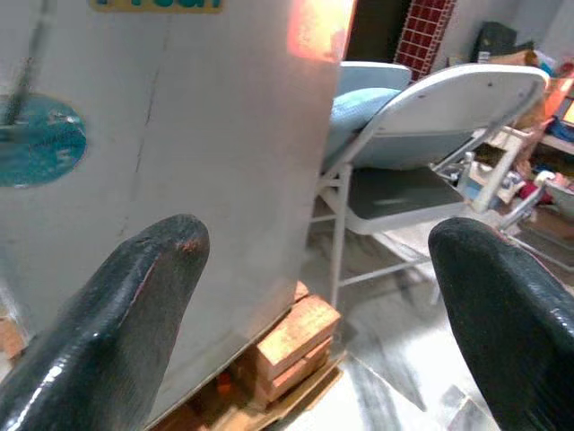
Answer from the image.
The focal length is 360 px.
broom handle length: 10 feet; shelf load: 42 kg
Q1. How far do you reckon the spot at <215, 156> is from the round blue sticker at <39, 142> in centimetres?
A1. It comes to 17.7 centimeters.

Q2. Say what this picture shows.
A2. Two dark gripper fingers reach into a room with a large grey appliance-like panel on the left and a chair with a pale frame on the right.

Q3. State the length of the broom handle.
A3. The broom handle is 10 feet long.

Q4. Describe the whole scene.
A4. A tilted indoor view shows a large grey panel with a round blue-green sticker, propped above some reddish-brown blocks. To its right is a chair with a pale frame on a shiny floor, with assorted clutter behind it. Two glossy black gripper fingers come in from the lower left and right.

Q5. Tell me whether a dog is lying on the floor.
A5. No, there is no dog on the floor.

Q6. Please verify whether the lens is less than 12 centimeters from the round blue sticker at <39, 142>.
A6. no

